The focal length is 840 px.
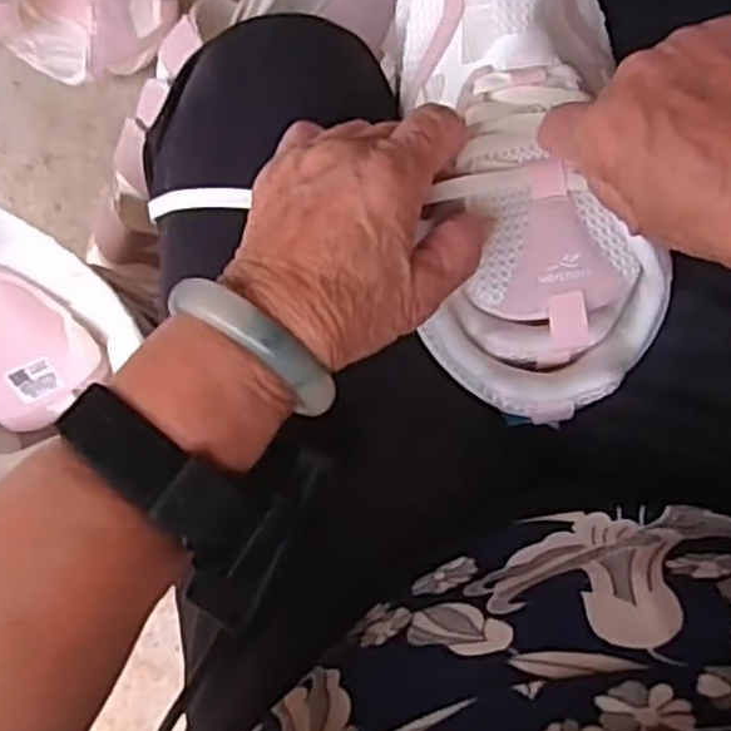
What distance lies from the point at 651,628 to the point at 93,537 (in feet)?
0.56

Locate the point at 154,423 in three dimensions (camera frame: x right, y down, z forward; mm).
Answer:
(-64, 17, 265)

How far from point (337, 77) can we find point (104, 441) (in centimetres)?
21.6

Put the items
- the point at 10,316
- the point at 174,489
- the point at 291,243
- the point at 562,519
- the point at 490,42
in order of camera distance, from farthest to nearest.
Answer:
1. the point at 10,316
2. the point at 490,42
3. the point at 562,519
4. the point at 291,243
5. the point at 174,489

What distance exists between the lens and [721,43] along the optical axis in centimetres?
26.5

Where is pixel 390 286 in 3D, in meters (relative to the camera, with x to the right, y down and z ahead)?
(0.009, -0.028, 0.291)

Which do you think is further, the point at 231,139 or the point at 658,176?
the point at 231,139

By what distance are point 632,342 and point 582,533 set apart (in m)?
0.10

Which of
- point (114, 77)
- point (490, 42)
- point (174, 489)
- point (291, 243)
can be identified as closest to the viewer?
point (174, 489)

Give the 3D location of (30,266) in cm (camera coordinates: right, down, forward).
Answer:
(-18.9, -5.7, 49.5)

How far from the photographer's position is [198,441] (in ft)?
0.87

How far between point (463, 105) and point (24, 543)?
0.777 ft

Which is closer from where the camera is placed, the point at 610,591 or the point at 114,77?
the point at 610,591

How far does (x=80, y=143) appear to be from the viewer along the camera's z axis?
2.505 feet

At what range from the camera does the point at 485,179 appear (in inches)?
13.57

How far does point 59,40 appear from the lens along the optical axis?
76.4 centimetres

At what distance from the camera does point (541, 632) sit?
0.27 m

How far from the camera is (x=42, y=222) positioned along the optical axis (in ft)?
2.58

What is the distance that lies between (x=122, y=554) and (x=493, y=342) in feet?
0.62

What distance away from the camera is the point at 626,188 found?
0.892 feet

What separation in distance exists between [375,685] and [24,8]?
2.195 feet

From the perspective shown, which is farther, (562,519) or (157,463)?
(562,519)

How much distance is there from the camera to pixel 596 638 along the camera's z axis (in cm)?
26.4
